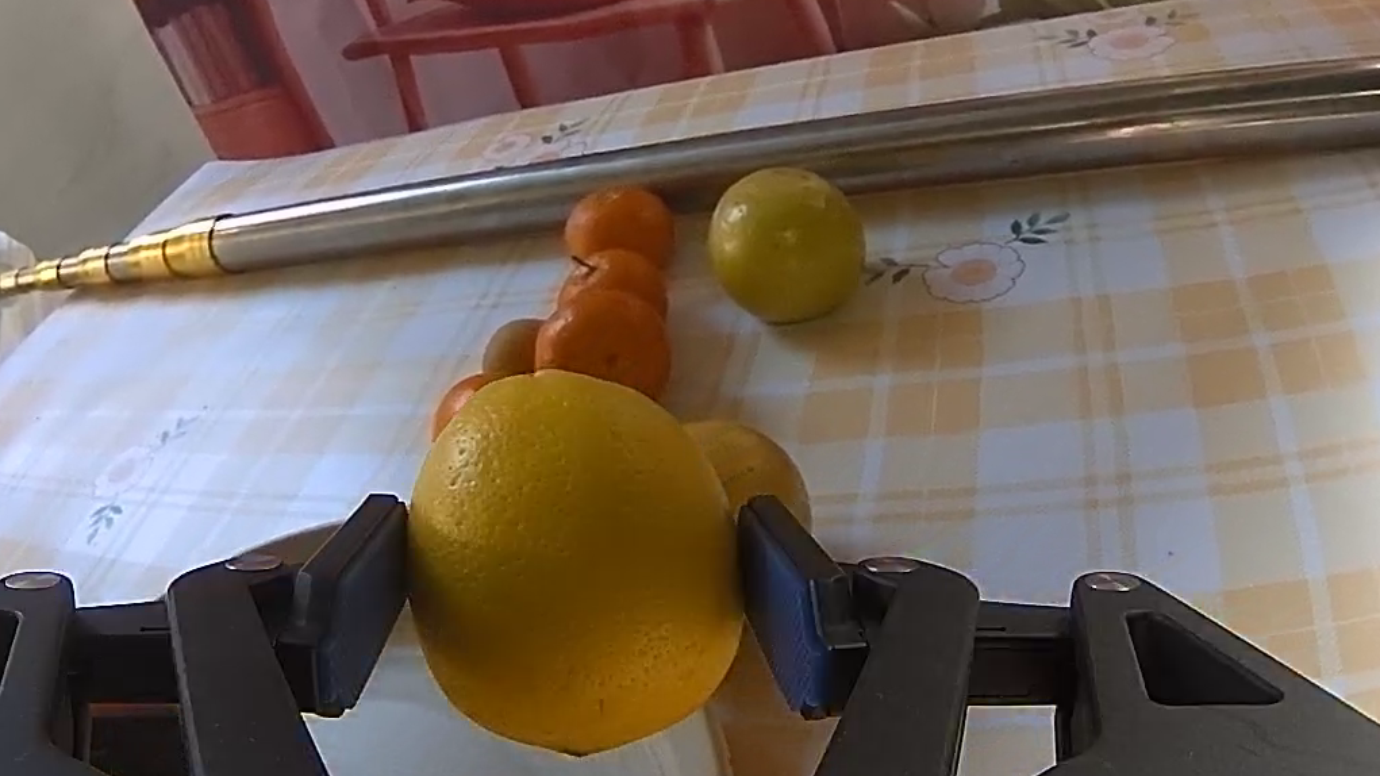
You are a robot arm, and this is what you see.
i wonder if the large yellow fruit at (571, 529) is wider than 3cm
Yes.
To pick up the yellow-green fruit at (790, 248), how wide is it across? [cm]
4.6cm.
distance from camera to the yellow-green fruit at (790, 248)? [cm]
28.9cm.
